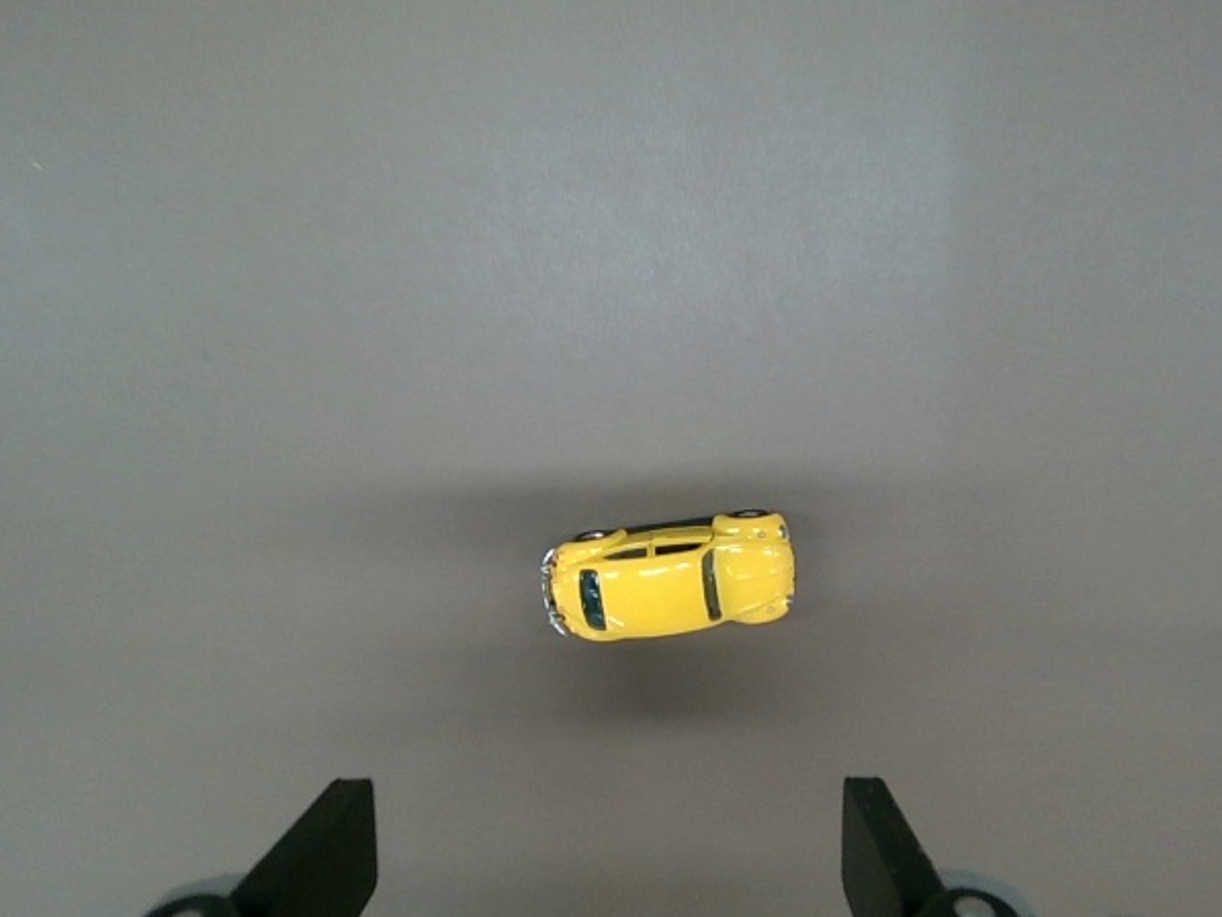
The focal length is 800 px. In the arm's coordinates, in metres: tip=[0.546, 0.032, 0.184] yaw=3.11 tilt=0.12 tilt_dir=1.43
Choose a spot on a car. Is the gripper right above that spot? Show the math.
Car: pixel (666, 576)
Going straight down, the gripper lands at: (641, 562)
Offset right in the picture: about 0.010 m
Offset up in the picture: about -0.005 m
Picture right, in the arm's axes = (cos(yaw), sin(yaw)) = (cos(3.11), sin(3.11)) = (-1.000, 0.032)
Picture up, in the arm's axes = (-sin(yaw), cos(yaw)) = (-0.032, -1.000)
Move = offset right * picture right + offset up * picture up = 0.010 * (-1.000, 0.032) + (-0.005) * (-0.032, -1.000) = (-0.010, 0.005) m
Goal = tip + move = (0.546, 0.032) + (-0.010, 0.005) = (0.536, 0.037) m
Distance to move = sqrt((-0.010)^2 + 0.005^2) = 0.011 m
Lined up (within 0.02 m)? 0.011 < 0.02, so yes
